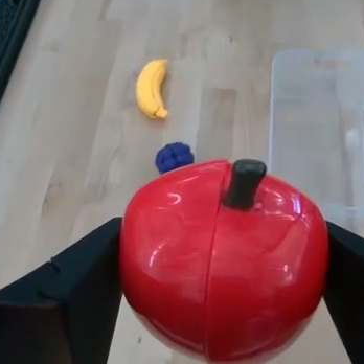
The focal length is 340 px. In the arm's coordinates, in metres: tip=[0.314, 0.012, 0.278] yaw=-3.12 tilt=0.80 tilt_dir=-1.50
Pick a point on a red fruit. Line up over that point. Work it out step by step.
Red fruit: at (222, 260)
Spot straight below the gripper: (226, 238)
Error right in the image ≈ -0.002 m
Error up in the image ≈ -0.015 m
Image right, in the arm's axes = (cos(yaw), sin(yaw)) = (cos(-3.12), sin(-3.12)) = (-1.000, -0.022)
Image up, in the arm's axes = (-sin(yaw), cos(yaw)) = (0.022, -1.000)
Move = error right × image right + error up × image up = -0.002 × (-1.000, -0.022) + (-0.015) × (0.022, -1.000) = (0.002, 0.015) m
Goal = tip + move = (0.314, 0.012) + (0.002, 0.015) = (0.316, 0.027) m
Distance to move = √(0.002² + 0.015²) = 0.015 m
Lined up before the move (within 0.02 m)? 0.015 < 0.02, so yes
